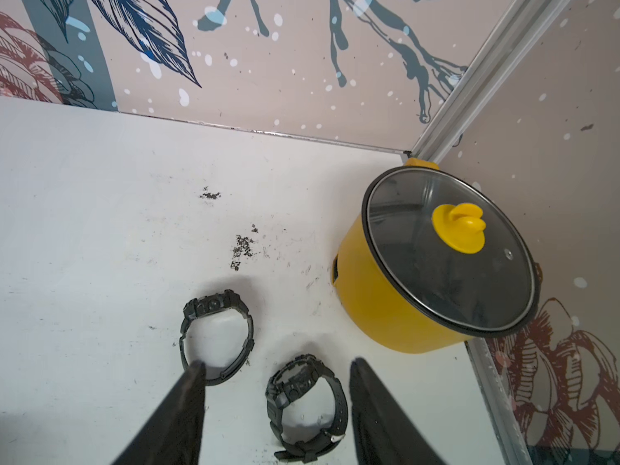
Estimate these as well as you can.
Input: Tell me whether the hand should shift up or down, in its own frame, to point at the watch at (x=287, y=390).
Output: down
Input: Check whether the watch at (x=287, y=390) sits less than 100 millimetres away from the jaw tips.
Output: no
